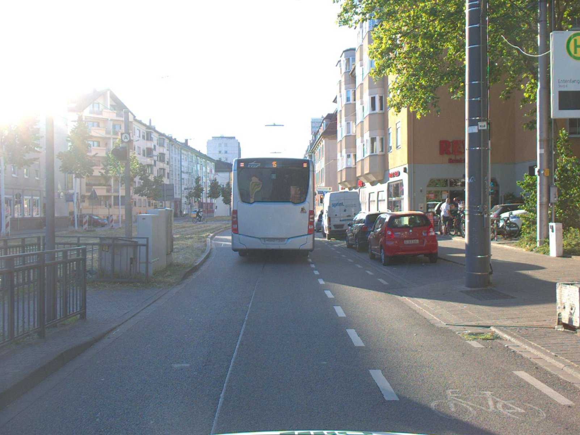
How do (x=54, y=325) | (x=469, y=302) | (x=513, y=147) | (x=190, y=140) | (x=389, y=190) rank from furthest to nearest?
1. (x=389, y=190)
2. (x=190, y=140)
3. (x=513, y=147)
4. (x=469, y=302)
5. (x=54, y=325)

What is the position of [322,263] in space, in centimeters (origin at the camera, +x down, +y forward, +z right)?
(132, 1768, 99)

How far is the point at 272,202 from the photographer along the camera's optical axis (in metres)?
17.3

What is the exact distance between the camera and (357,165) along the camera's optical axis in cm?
4665

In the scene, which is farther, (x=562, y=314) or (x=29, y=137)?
(x=29, y=137)

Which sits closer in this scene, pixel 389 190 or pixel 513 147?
pixel 513 147

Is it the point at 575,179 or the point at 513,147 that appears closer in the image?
the point at 575,179

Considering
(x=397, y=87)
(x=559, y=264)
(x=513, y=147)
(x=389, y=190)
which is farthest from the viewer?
(x=389, y=190)

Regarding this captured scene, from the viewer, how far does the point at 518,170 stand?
34.4m

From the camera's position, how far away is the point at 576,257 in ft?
50.3

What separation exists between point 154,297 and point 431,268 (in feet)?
25.1

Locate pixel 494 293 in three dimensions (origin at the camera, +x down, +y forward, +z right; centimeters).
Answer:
(129, 1045, 367)

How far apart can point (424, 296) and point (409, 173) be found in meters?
24.6

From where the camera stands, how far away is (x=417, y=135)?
113ft

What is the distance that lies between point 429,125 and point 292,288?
2480 centimetres

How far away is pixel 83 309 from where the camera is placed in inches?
316

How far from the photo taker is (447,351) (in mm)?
6470

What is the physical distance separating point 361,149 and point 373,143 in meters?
2.59

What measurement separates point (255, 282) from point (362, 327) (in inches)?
202

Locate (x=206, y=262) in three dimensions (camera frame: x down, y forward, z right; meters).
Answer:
(1.30, 17.96, -2.56)

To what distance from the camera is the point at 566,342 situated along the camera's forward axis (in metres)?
6.77

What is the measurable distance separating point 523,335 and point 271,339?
10.2ft

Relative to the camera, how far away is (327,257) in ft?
64.9
